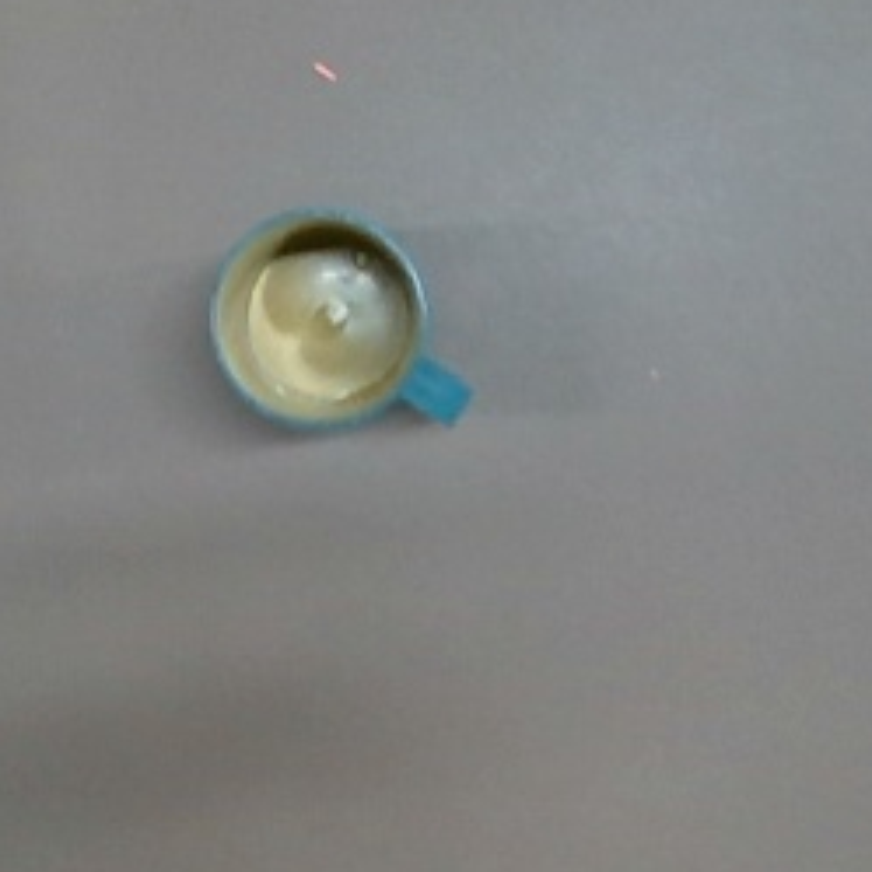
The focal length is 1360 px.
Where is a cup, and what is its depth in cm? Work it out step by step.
Pixel: (320, 295)
Endpoints: (211, 327), (428, 313)
Span in pixels = sqrt((428 - 211)**2 + (327 - 313)**2) = 217 px
Actual span ~ 9.4 cm
Depth = focal length * actual span / span in pixels = 1360 * 9.4 / 217 = 58.9 cm
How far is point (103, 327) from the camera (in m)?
0.609
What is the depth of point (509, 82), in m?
0.594
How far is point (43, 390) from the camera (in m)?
0.613
